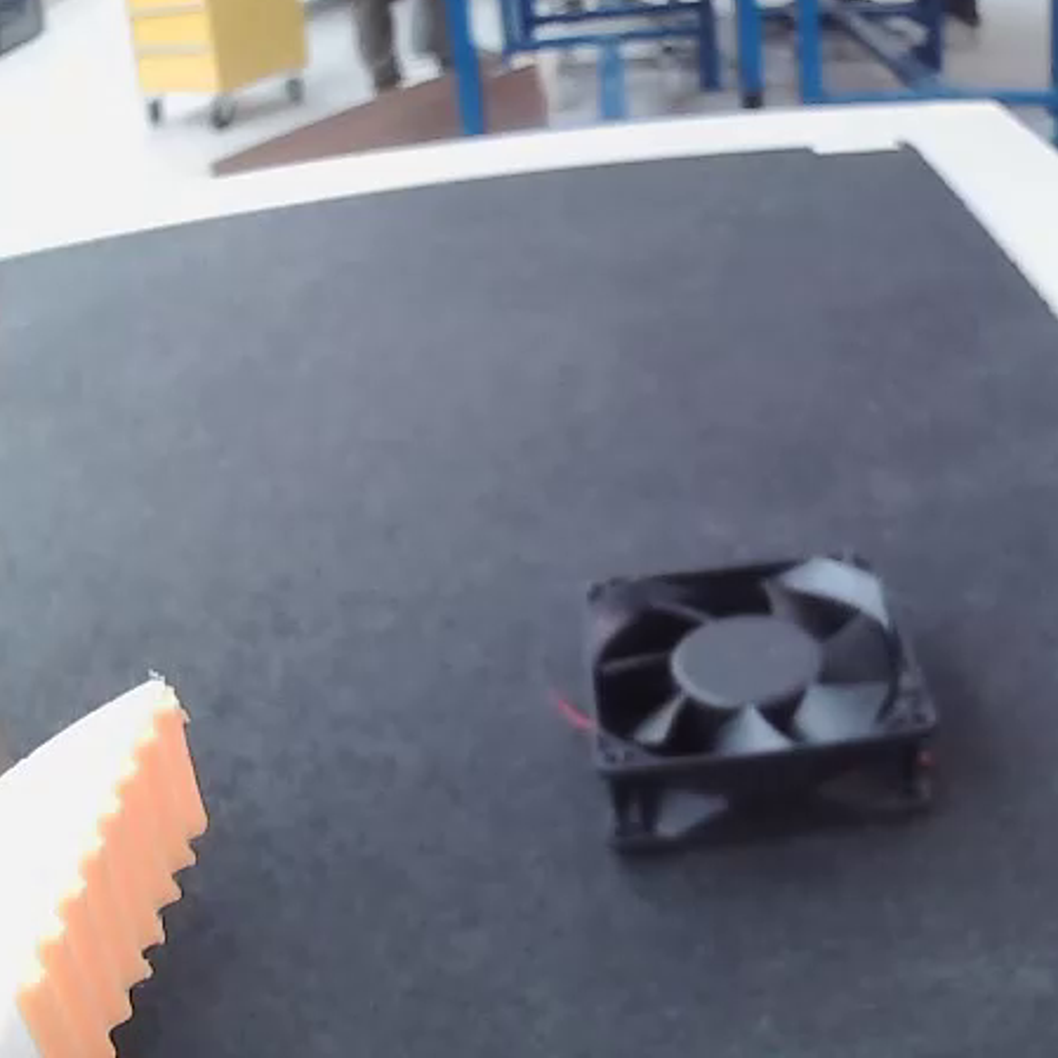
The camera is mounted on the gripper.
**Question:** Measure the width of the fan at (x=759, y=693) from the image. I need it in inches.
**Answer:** To fit around the fan at (x=759, y=693), the fingers should spread 3.6 in.

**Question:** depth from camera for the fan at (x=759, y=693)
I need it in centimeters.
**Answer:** From where the picture was taken, the fan at (x=759, y=693) is about 36.3 cm away.

